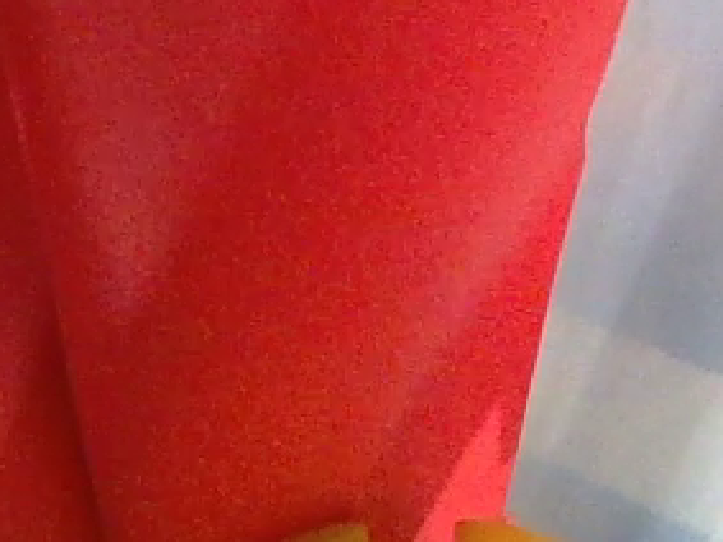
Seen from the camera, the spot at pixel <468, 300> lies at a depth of 9 centimetres.
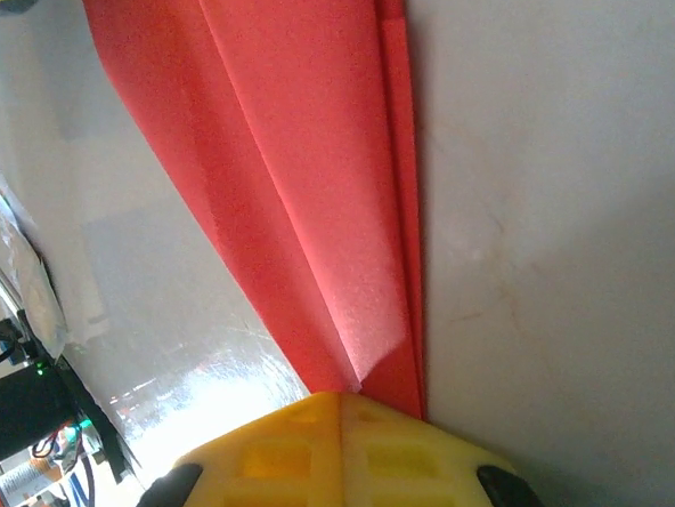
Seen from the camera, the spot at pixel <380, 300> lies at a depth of 7 centimetres.
